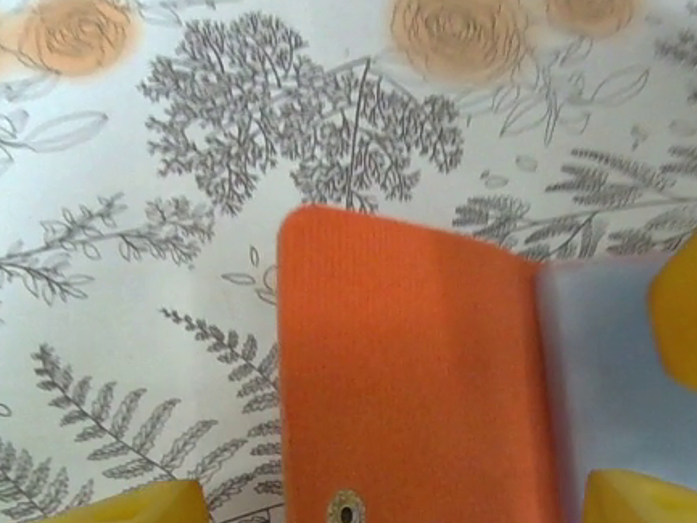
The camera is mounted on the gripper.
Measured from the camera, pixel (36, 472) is 138 mm away.
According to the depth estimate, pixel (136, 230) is 157 mm from the camera.
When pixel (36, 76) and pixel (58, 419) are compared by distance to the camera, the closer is pixel (58, 419).
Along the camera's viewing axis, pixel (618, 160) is 168 mm out.
